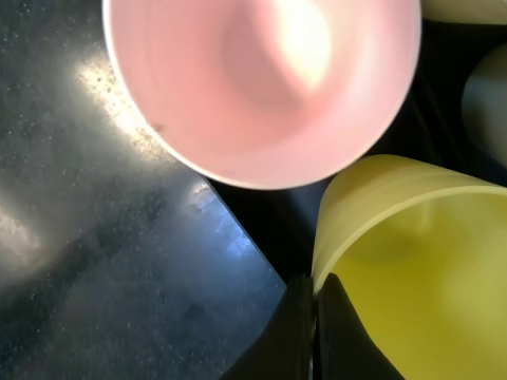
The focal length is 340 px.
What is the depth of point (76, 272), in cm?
19.2
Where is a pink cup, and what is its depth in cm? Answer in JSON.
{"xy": [266, 80], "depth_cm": 14.9}
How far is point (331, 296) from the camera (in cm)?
8.5
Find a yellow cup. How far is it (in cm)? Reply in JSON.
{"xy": [462, 260], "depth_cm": 13.7}
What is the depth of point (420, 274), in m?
0.15
